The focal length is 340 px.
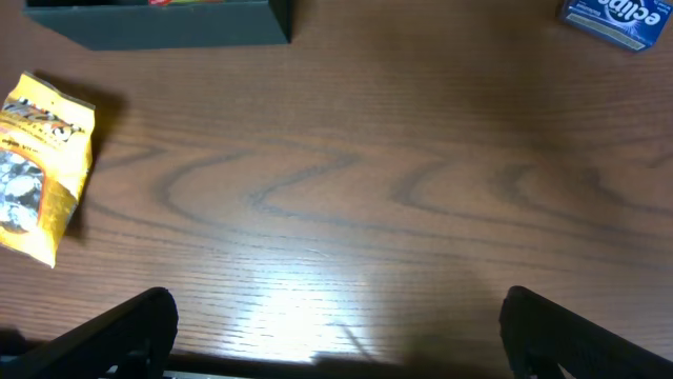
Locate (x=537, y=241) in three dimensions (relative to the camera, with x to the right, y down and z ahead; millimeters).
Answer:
(186, 49, 308)

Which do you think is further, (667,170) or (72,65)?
(72,65)

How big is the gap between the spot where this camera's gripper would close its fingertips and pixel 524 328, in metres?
0.049

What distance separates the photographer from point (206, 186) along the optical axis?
0.333m

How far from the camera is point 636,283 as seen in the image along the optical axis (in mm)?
301

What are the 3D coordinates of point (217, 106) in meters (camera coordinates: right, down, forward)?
(-0.114, -0.079, 0.333)

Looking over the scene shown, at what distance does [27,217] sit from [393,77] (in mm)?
358

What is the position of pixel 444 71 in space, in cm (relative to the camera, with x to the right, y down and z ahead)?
(10.3, -10.9, 31.7)

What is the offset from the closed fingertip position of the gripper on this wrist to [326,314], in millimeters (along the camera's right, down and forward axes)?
(-6, 84, 228)

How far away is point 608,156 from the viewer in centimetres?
30.5

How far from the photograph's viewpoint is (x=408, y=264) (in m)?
0.317

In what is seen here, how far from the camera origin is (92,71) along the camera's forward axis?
344mm

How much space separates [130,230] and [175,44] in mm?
186

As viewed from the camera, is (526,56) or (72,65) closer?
(526,56)

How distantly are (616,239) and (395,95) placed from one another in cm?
23.7

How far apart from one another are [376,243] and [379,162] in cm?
7.6

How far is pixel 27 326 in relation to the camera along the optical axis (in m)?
0.346

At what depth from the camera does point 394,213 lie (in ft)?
1.046

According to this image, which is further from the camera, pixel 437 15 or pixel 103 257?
pixel 103 257

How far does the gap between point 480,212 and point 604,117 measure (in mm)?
140

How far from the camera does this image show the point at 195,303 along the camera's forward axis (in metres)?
0.332

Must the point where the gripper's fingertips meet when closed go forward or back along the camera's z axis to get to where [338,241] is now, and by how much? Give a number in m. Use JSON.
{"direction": "forward", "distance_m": 0.228}

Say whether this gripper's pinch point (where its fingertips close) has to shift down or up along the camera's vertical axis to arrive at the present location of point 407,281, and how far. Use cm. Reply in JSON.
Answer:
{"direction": "down", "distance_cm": 5.2}

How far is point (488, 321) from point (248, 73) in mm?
325

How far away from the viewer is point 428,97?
0.318 meters
